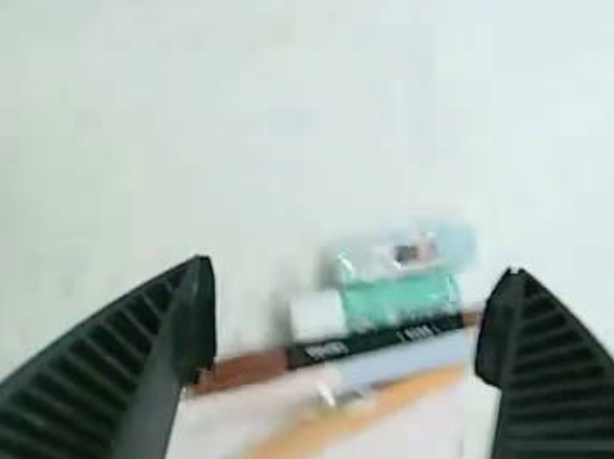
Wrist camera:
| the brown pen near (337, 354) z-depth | 356mm |
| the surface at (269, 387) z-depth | 350mm |
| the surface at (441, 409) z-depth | 352mm |
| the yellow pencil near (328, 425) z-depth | 349mm |
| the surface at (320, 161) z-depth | 368mm |
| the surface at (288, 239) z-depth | 360mm |
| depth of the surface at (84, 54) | 371mm |
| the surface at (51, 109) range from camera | 364mm |
